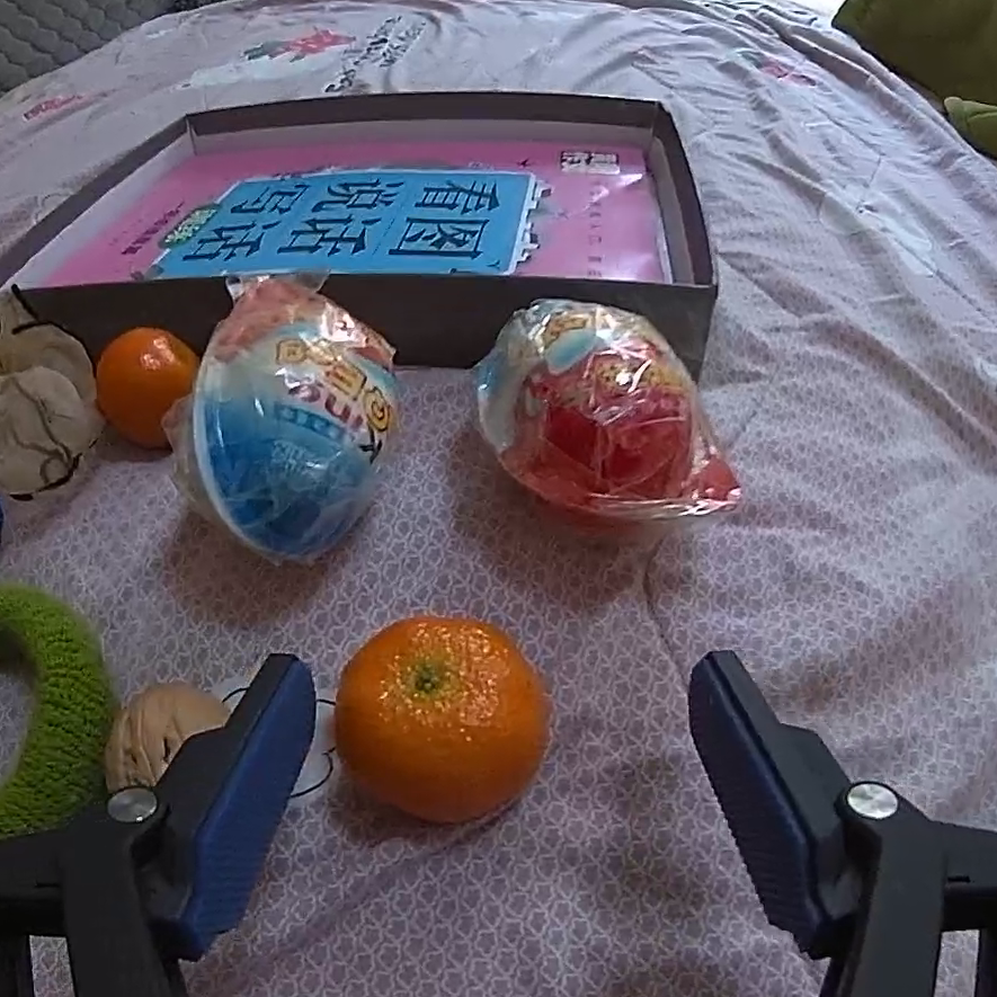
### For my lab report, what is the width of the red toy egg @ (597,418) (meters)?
0.047 meters

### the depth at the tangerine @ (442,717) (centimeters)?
11.4 centimeters

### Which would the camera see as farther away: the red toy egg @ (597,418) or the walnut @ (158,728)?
the red toy egg

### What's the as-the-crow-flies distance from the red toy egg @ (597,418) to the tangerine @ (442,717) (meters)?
0.066 meters

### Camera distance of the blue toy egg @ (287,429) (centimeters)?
13.6 centimeters

